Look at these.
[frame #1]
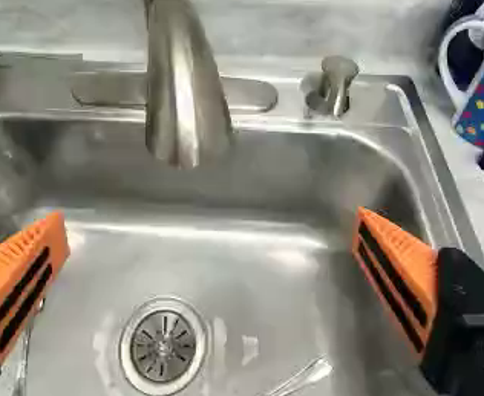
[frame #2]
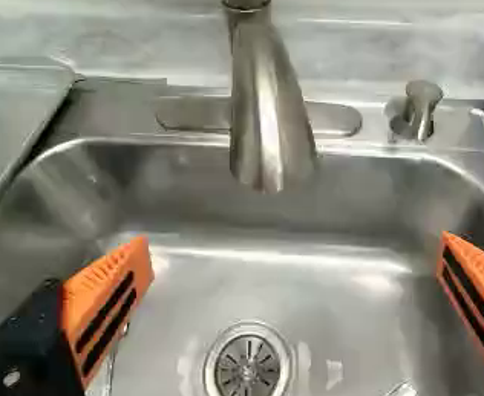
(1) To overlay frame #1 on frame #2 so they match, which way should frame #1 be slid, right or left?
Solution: right
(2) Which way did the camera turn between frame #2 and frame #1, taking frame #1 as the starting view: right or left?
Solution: left
